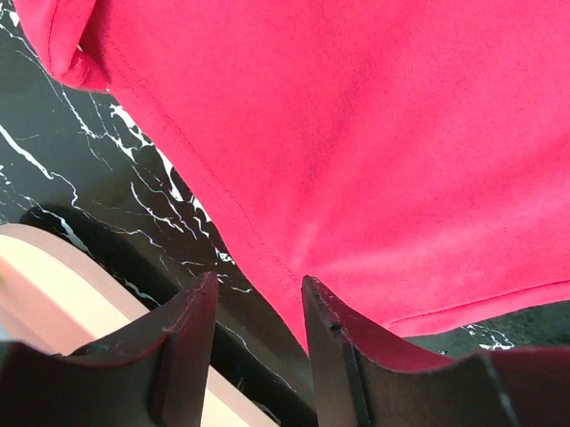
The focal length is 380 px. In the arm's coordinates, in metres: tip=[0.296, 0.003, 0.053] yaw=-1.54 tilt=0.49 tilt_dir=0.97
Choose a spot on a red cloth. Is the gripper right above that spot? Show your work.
Red cloth: at (374, 148)
Spot straight below the gripper: (295, 228)
Offset right in the image ≈ 0.030 m
Offset up in the image ≈ 0.046 m
Image right, in the arm's axes = (cos(yaw), sin(yaw)) = (cos(-1.54), sin(-1.54)) = (0.031, -1.000)
Image up, in the arm's axes = (-sin(yaw), cos(yaw)) = (1.000, 0.031)
Move = offset right × image right + offset up × image up = 0.030 × (0.031, -1.000) + 0.046 × (1.000, 0.031) = (0.047, -0.029) m
Goal = tip + move = (0.296, 0.003) + (0.047, -0.029) = (0.343, -0.026) m
Length of the move = √(0.047² + (-0.029)²) = 0.055 m
Lined up (within 0.02 m)? 0.055 ≥ 0.02, so no
